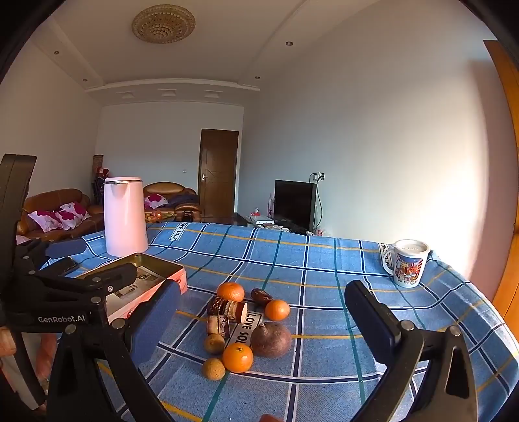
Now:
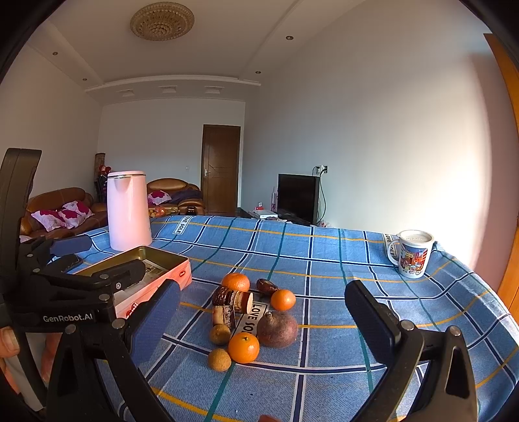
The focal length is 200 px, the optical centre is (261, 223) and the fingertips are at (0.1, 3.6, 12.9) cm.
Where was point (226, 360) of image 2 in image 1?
[220, 369]
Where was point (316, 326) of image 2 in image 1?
[309, 337]
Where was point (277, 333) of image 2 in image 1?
[270, 344]
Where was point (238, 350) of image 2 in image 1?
[232, 359]
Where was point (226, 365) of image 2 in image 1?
[220, 374]
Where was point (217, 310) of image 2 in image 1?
[212, 320]
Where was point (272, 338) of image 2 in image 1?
[266, 348]
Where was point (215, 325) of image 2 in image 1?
[210, 334]
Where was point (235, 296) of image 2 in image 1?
[229, 306]
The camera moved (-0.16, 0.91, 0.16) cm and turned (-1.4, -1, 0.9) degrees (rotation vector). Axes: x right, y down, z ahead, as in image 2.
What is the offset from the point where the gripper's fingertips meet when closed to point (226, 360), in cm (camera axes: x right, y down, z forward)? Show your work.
In image 1: (220, 369)
Lens distortion: too large to triangulate
Estimated depth ≈ 17.1 cm
Right of the camera ≈ -3.7 cm
Down from the camera ≈ 14.3 cm
From the fingertips = (right, down, depth) - fingertips = (-3.7, 14.3, 17.1) - (0.1, 3.6, 12.9) = (-3.8, 10.7, 4.2) cm
Between the fingers? no
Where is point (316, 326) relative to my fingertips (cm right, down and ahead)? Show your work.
In image 1: (309, 337)
Lens distortion: too large to triangulate
Estimated depth ≈ 24.6 cm
Right of the camera ≈ 7.7 cm
Down from the camera ≈ 14.4 cm
From the fingertips = (right, down, depth) - fingertips = (7.7, 14.4, 24.6) - (0.1, 3.6, 12.9) = (7.6, 10.8, 11.7) cm
Between the fingers? no
